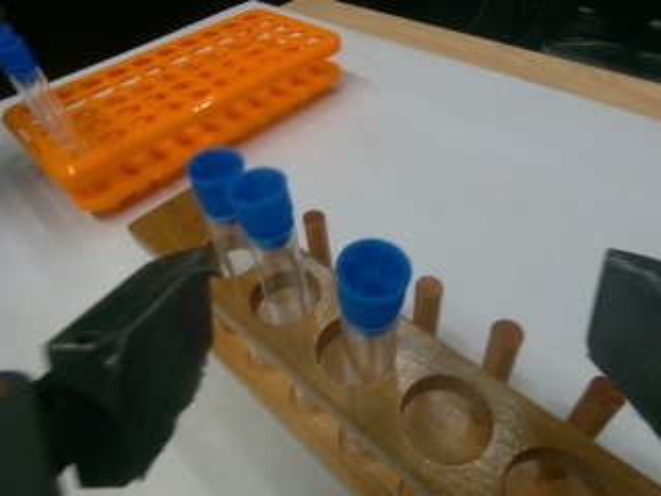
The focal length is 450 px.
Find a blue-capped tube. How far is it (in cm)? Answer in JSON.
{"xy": [372, 261], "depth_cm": 9.9}
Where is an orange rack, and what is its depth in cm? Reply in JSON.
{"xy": [205, 87], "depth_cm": 32.9}
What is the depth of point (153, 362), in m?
0.07
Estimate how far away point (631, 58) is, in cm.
167.7
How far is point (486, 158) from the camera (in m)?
0.32
